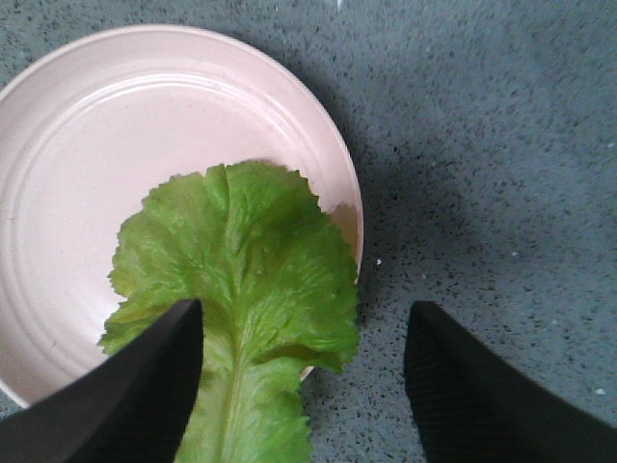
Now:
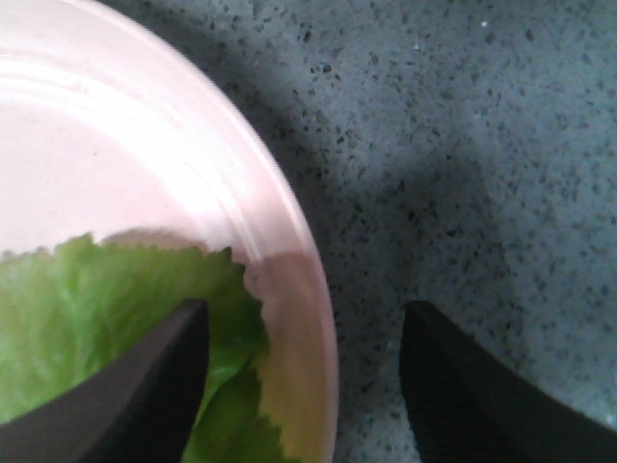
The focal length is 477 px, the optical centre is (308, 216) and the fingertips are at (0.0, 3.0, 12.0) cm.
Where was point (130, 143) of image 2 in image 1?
[244, 114]
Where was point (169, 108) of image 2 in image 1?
[266, 94]
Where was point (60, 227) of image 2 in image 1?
[205, 159]
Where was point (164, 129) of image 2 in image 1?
[264, 106]
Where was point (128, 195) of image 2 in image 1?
[242, 142]
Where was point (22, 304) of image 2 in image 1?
[190, 198]
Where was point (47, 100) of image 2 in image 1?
[198, 94]
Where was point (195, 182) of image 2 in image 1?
[280, 134]
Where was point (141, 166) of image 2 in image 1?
[249, 126]
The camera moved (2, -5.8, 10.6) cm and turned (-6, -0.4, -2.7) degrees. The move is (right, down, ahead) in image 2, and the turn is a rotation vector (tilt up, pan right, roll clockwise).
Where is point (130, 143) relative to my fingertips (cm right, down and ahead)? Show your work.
Same point in image 1: (244, 114)
Lens distortion: small
Without the rotation = (244, 114) rotated by (6, 0.4, 2.7) degrees = (252, 58)
Parallax in x = 252 - 130 = 122 px
Pixels from centre = 252 - 308 = -56 px
Depth = (focal length × move right - pixels from centre × move ahead) / parallax = (477 × 2 - (-56) × 10.6) / 122 = (954 - (-593.6)) / 122 = 1547.6 / 122 = 12.7 cm
Right of the camera = (x - centre x) × depth / focal length = (130 - 308) × 12.7 / 477 = -4.7 cm
Down from the camera = (y - centre y) × depth / focal length = (143 - 216) × 12.7 / 477 = -1.9 cm
Offset = (right, down, depth) - fingertips = (-4.7, -1.9, 12.7) - (0.0, 3.0, 12.0) = (-4.7, -4.9, 0.7) cm
If I closed now, would that point be between the fingertips? no
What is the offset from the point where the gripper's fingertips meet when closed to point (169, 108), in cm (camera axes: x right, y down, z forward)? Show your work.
Same point in image 1: (266, 94)
Lens distortion: small
Without the rotation = (266, 94) rotated by (6, 0.4, 2.7) degrees = (275, 37)
Parallax in x = 275 - 169 = 106 px
Pixels from centre = 275 - 308 = -33 px
Depth = (focal length × move right - pixels from centre × move ahead) / parallax = (477 × 2 - (-33) × 10.6) / 106 = (954 - (-349.8)) / 106 = 1303.8 / 106 = 12.3 cm
Right of the camera = (x - centre x) × depth / focal length = (169 - 308) × 12.3 / 477 = -3.6 cm
Down from the camera = (y - centre y) × depth / focal length = (108 - 216) × 12.3 / 477 = -2.8 cm
Offset = (right, down, depth) - fingertips = (-3.6, -2.8, 12.3) - (0.0, 3.0, 12.0) = (-3.6, -5.8, 0.3) cm
If I closed now, would that point be between the fingertips? no
